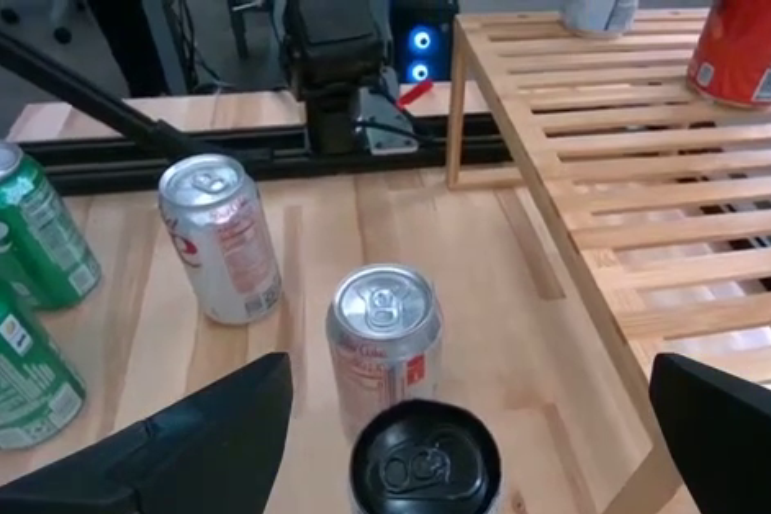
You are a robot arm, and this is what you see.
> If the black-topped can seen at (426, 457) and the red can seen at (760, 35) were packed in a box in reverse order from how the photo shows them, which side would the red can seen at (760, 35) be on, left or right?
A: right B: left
B
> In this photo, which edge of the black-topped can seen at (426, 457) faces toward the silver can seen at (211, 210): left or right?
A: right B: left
B
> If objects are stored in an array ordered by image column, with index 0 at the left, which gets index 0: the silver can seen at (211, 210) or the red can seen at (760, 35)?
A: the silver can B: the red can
A
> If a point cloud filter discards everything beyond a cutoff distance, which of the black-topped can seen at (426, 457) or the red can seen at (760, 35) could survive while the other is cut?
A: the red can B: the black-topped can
B
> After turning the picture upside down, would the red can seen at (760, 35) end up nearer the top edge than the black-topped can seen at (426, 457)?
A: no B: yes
A
